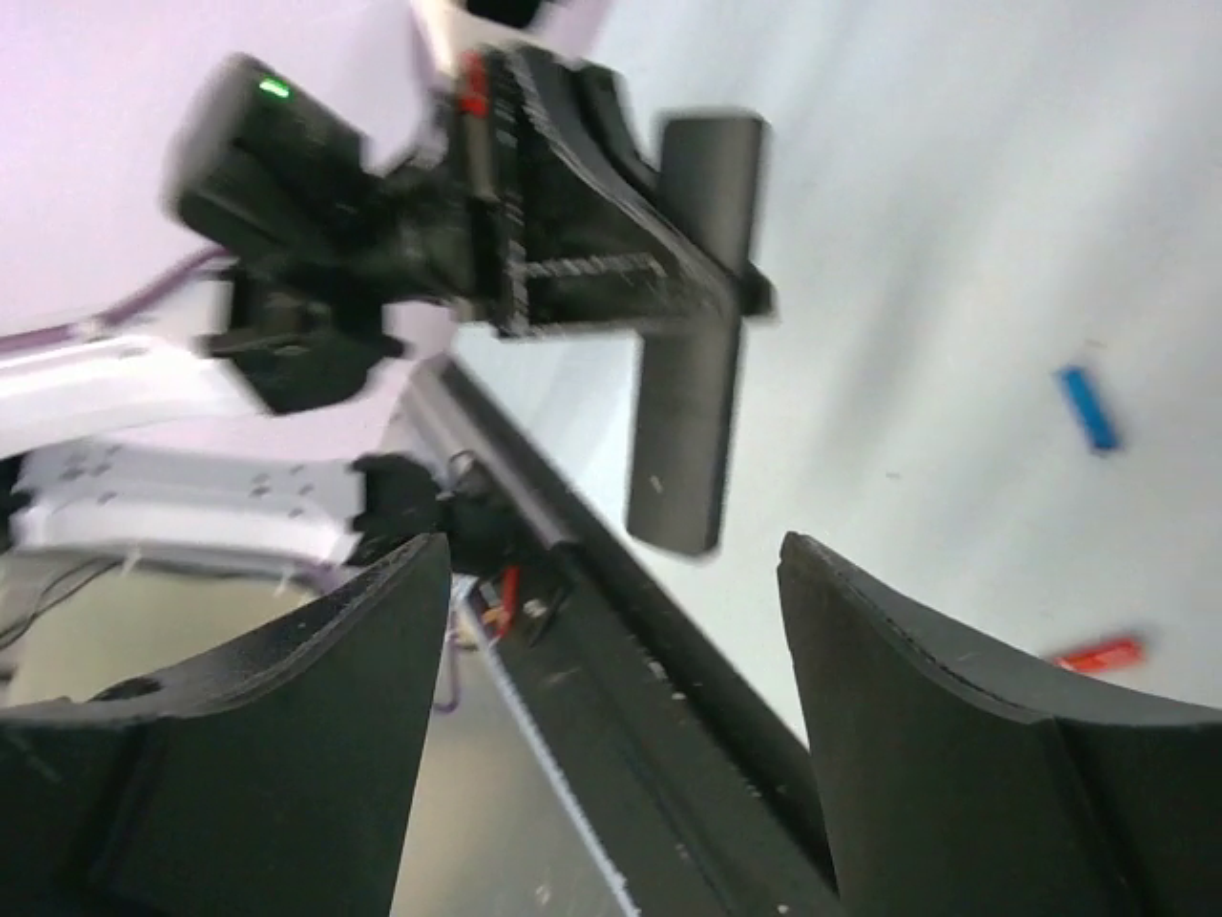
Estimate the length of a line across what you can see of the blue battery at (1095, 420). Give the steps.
Physical span ~ 4.1 cm
Opposite edges: (1069, 368), (1110, 450)
Apparent span = sqrt((1110 - 1069)**2 + (450 - 368)**2) = 92 px
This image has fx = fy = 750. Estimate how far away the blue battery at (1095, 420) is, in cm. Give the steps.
Depth = focal length * physical span / apparent span = 750 * 4.1 / 92 = 33.4 cm
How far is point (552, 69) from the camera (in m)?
0.262
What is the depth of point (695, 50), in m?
0.607
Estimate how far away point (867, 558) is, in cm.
39.8
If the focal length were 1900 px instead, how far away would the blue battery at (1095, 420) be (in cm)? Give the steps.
Depth = focal length * physical span / apparent span = 1900 * 4.1 / 92 = 84.7 cm
